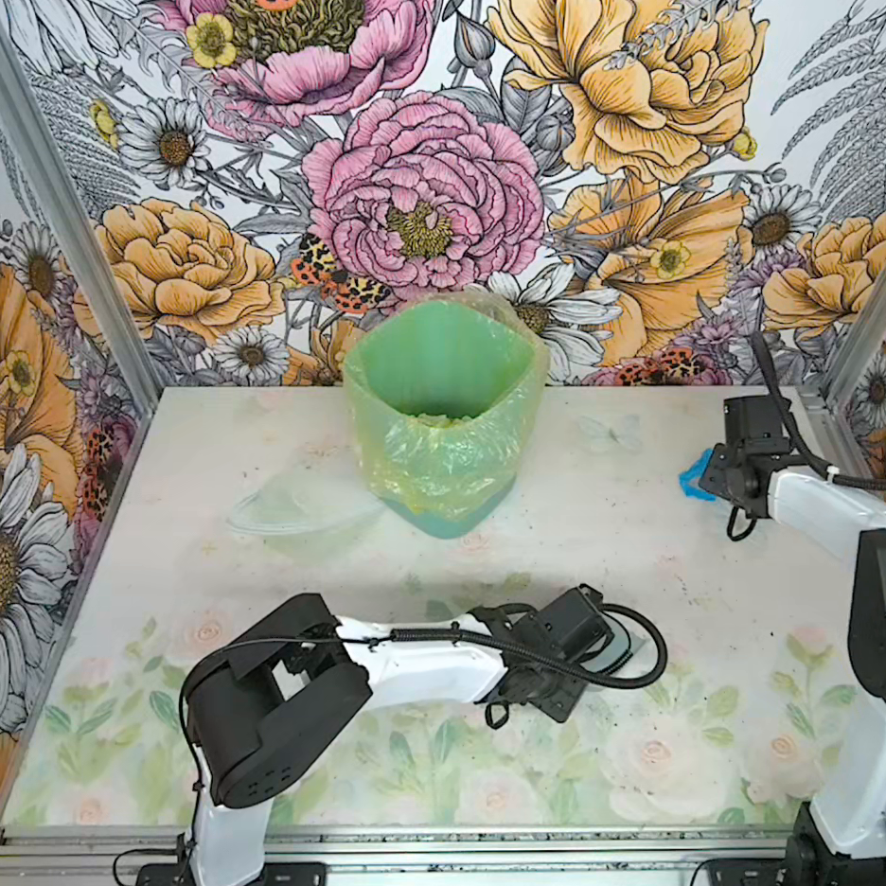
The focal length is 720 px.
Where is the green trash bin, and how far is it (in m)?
(446, 393), 1.072 m
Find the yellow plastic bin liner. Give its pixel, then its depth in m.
(445, 392), 1.073 m
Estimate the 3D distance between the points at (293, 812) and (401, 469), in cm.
40.4
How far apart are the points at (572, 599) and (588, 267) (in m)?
0.571
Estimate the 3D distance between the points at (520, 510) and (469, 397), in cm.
18.7
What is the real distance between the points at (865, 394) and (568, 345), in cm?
51.2
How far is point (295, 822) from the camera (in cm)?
80.5
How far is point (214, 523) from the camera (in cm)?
105.7
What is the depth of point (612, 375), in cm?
126.3
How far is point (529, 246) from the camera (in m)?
1.055
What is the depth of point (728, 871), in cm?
76.8
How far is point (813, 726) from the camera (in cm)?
86.0
